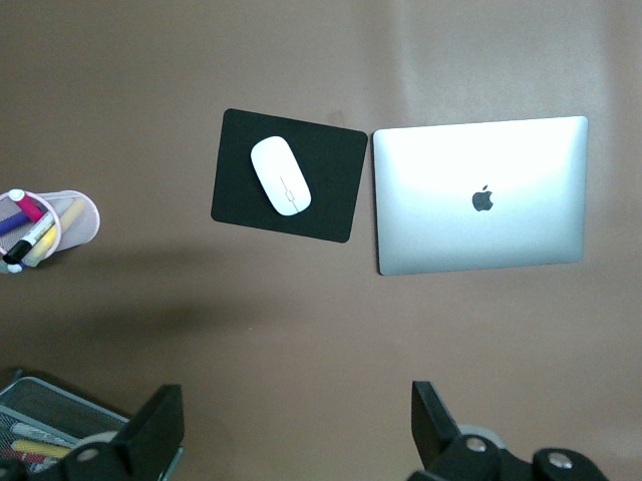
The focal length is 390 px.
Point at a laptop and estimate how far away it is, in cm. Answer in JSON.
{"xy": [475, 195], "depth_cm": 55.9}
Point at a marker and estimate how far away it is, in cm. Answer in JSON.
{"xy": [23, 200], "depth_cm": 47.2}
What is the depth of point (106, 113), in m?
0.546
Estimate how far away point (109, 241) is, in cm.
57.7
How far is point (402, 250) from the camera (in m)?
0.574
